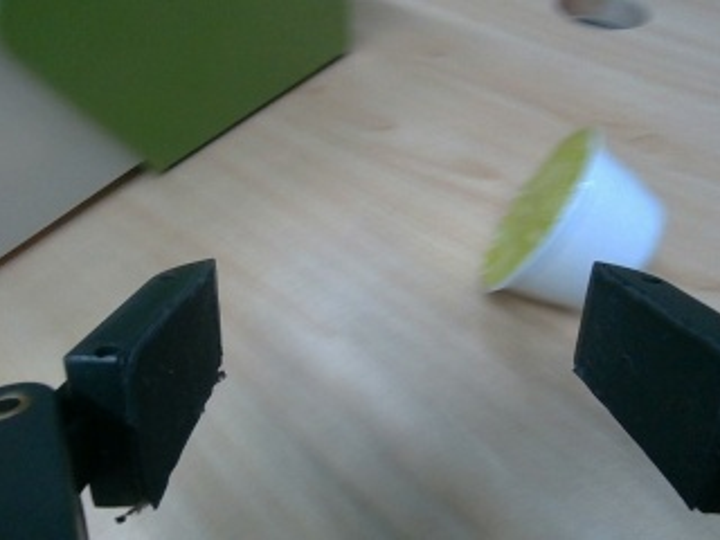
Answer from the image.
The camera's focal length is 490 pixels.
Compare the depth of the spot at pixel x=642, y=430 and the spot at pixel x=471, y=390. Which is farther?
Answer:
the spot at pixel x=471, y=390
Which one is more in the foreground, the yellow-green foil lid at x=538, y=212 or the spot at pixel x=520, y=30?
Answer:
the yellow-green foil lid at x=538, y=212
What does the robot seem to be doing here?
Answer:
It seems to be moving its open gripper near a small item on the table, perhaps to pick it up.
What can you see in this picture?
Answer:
A small white cup-shaped item with a yellow-green top, part of a green and grey object, a round thing at the top edge, and two dark gripper jaws over a light wood surface.
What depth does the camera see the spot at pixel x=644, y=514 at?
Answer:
about 12.0 cm
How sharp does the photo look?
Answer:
Rather blurry and soft
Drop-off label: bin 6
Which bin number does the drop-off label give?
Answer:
The label gives bin 6.
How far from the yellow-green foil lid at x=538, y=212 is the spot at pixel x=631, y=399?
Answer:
about 7.2 cm
